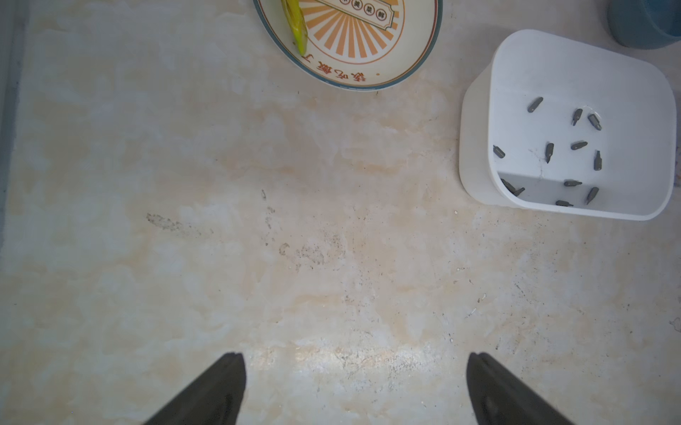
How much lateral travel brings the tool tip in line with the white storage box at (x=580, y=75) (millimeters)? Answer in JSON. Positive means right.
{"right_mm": 274}
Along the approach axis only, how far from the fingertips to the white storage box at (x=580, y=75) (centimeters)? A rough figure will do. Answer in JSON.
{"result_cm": 26}
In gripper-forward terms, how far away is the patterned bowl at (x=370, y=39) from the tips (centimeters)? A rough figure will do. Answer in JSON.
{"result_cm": 25}
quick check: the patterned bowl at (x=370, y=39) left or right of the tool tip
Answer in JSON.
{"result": "right"}
